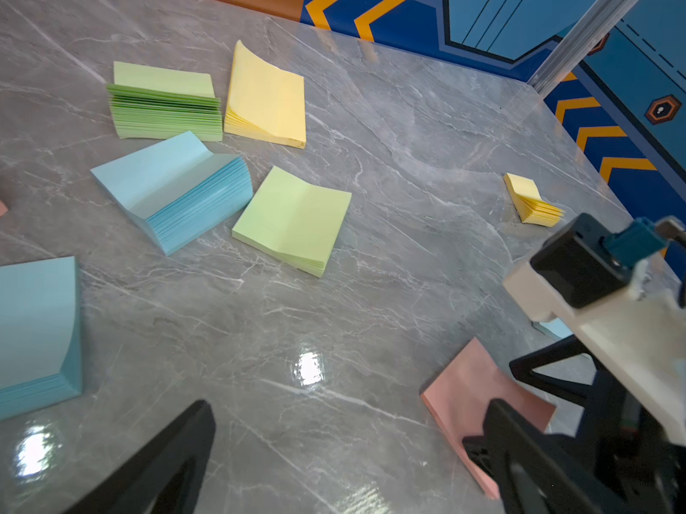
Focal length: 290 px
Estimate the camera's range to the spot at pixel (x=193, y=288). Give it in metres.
0.201 m.

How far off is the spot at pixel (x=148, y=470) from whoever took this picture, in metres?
0.066 m.

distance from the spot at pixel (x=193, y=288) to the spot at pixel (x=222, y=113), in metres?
0.171 m.

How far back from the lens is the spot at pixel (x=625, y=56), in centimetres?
54.9 cm.

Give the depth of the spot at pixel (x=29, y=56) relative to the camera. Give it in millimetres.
238 mm.

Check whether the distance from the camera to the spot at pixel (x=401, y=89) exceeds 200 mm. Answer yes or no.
Yes.

